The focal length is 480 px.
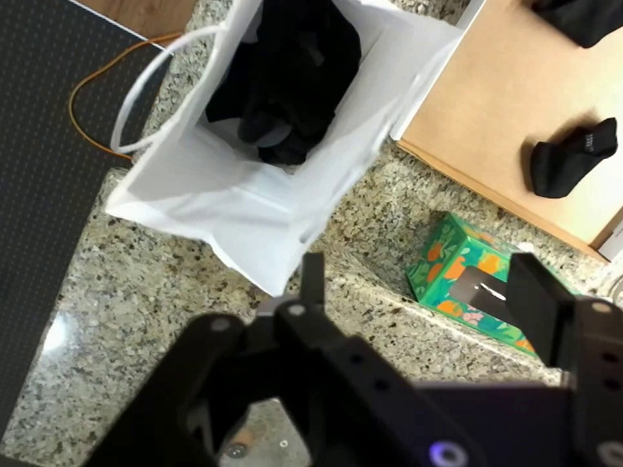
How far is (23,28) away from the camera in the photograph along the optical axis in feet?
4.450

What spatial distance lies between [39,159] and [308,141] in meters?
1.232

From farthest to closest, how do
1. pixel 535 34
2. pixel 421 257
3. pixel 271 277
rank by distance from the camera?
pixel 421 257
pixel 535 34
pixel 271 277

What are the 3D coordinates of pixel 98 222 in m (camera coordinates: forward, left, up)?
(0.581, 0.254, 0.013)

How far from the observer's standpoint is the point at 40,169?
1.520 meters

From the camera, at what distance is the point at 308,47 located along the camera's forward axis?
23.04 inches

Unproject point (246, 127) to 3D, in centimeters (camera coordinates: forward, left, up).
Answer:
(57.3, 7.7, 12.7)

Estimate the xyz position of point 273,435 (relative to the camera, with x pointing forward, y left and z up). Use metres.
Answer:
(0.701, 0.055, -0.297)

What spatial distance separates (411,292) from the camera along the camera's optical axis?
0.711m

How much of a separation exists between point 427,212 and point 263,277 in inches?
16.28

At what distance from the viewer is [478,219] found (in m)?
0.723

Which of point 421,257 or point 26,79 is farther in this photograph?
point 26,79

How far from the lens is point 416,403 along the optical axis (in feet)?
0.261

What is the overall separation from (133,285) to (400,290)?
37.0cm

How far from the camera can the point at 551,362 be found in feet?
0.441

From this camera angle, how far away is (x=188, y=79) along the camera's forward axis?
0.623m

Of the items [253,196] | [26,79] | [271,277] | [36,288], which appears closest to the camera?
[271,277]

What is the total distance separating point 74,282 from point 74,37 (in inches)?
40.98

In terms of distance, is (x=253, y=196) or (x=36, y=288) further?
(x=36, y=288)

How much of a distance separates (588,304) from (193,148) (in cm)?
47.6

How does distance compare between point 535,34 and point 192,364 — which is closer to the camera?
point 192,364

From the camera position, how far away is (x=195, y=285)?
62.0cm

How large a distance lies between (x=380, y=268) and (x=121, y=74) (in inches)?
42.39
